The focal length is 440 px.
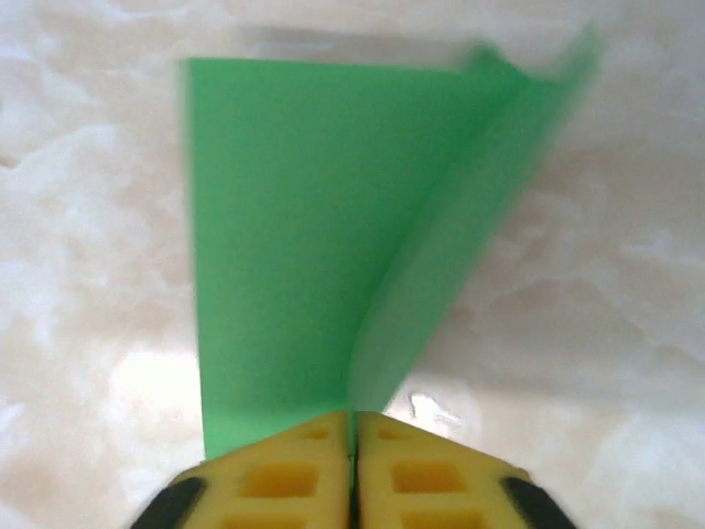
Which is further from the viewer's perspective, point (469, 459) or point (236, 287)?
point (236, 287)

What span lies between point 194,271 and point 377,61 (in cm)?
7.5

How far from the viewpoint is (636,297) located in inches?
4.60

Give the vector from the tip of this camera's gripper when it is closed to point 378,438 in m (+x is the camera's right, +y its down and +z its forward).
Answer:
(0.004, -0.005, -0.016)

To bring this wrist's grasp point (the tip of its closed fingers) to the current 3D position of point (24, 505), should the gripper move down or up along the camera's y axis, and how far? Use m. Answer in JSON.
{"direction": "down", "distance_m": 0.041}

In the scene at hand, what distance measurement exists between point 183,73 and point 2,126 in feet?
0.177

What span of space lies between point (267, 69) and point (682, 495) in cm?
16.8

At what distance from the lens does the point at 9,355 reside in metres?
0.131

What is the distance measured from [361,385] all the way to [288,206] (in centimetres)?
5.5

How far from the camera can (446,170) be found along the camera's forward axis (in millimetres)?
113

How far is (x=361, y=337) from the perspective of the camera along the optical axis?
0.403 ft

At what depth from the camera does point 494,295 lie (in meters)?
0.119

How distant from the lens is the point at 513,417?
0.409 feet

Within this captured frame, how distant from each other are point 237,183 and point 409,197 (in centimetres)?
4.6

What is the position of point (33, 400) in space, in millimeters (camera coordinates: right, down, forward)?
(-99, 41, 133)

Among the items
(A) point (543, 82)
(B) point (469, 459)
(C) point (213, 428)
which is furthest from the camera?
(C) point (213, 428)

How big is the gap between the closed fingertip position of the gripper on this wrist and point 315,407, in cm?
3.6

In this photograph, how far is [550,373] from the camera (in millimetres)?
122

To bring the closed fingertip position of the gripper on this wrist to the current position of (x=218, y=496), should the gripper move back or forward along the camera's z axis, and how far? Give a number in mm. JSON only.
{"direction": "back", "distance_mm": 34}

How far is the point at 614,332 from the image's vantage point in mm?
119

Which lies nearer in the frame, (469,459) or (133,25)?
(469,459)

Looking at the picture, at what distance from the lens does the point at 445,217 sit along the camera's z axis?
0.380ft

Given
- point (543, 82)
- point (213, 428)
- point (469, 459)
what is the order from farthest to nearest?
point (213, 428), point (543, 82), point (469, 459)

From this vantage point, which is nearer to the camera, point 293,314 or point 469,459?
point 469,459

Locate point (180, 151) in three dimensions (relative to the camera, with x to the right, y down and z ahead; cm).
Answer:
(-4.7, -3.2, 11.7)

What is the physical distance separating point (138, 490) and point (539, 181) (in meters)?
0.151

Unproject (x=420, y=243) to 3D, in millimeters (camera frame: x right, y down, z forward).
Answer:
(18, -7, 117)
